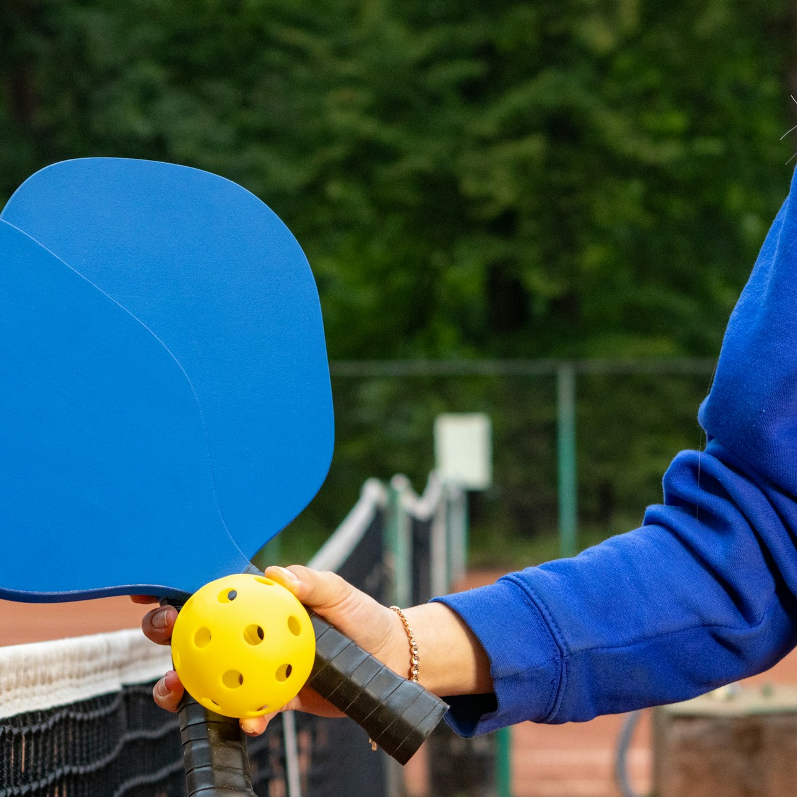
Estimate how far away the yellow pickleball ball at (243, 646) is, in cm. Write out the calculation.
Edge pixels: (170, 644), (315, 644)
Real size ≈ 7.4 cm
Size in the image = 315 − 170 = 145 px
Focal length ≈ 3820 px
Depth = focal length × real size / size in the image = 3820 × 7.4 / 145 = 195.0 cm
